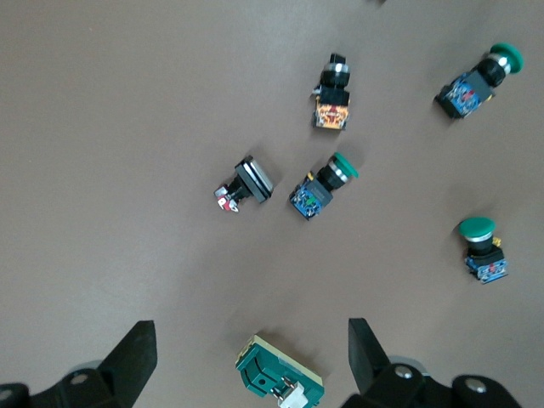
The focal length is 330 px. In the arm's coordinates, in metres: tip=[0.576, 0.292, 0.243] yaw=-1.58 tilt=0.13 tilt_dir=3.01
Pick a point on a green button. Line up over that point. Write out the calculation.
Green button: at (474, 227)
Spot straight below the gripper: (266, 206)
Offset right in the picture ≈ 0.248 m
Offset up in the picture ≈ -0.024 m
Picture right, in the arm's axes = (cos(yaw), sin(yaw)) = (cos(-1.58), sin(-1.58)) = (-0.009, -1.000)
Picture up, in the arm's axes = (-sin(yaw), cos(yaw)) = (1.000, -0.009)
Move = offset right * picture right + offset up * picture up = 0.248 * (-0.009, -1.000) + (-0.024) * (1.000, -0.009) = (-0.026, -0.248) m
Goal = tip + move = (0.576, 0.292) + (-0.026, -0.248) = (0.550, 0.044) m
Distance to move = sqrt((-0.026)^2 + (-0.248)^2) = 0.249 m
Lined up before the move (within 0.02 m)? 0.249 >= 0.02, so no
